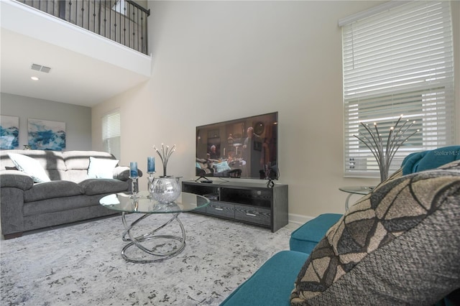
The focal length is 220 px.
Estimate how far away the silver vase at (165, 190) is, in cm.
179.2
